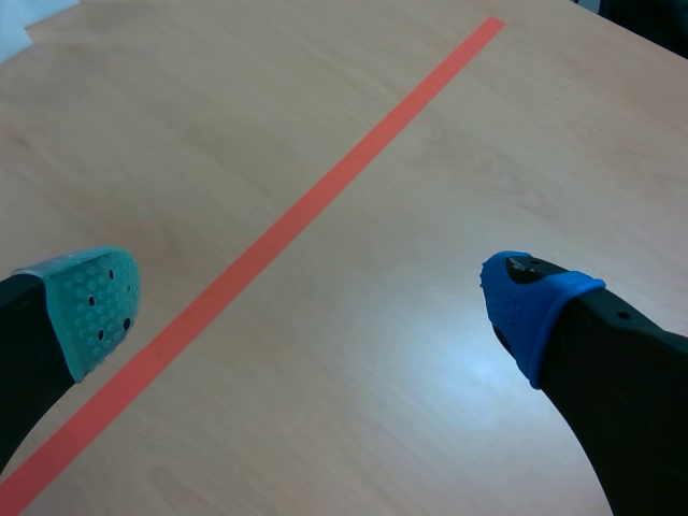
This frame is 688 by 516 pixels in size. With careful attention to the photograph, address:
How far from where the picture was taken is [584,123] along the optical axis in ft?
1.317

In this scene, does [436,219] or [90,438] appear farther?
[436,219]

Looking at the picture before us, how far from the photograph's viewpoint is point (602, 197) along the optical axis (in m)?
0.363

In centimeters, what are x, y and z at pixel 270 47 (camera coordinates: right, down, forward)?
(-8.1, -21.0, 42.2)

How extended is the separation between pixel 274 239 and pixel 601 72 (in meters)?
0.386

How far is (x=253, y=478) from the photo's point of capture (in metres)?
0.251

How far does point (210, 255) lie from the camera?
1.032 ft

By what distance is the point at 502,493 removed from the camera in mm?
257

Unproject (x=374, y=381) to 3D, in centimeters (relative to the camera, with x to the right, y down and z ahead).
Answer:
(1.6, 8.4, 28.2)

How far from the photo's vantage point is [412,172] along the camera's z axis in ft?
1.184

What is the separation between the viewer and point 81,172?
0.335 meters

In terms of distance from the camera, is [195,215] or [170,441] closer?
[170,441]

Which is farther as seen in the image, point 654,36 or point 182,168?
point 654,36

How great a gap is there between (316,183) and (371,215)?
0.180ft

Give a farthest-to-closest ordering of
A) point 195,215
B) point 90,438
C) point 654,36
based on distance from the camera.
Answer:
point 654,36, point 195,215, point 90,438

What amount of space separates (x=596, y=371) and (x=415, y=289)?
0.239m

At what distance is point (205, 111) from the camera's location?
1.228 feet

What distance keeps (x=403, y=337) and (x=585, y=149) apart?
10.02 inches

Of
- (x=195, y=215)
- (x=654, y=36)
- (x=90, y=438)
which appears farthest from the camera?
(x=654, y=36)

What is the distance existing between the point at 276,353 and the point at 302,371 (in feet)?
0.072

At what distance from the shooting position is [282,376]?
0.923ft

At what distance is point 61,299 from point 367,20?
1.525 feet

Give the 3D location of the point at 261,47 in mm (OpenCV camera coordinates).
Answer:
(-90, -209, 420)
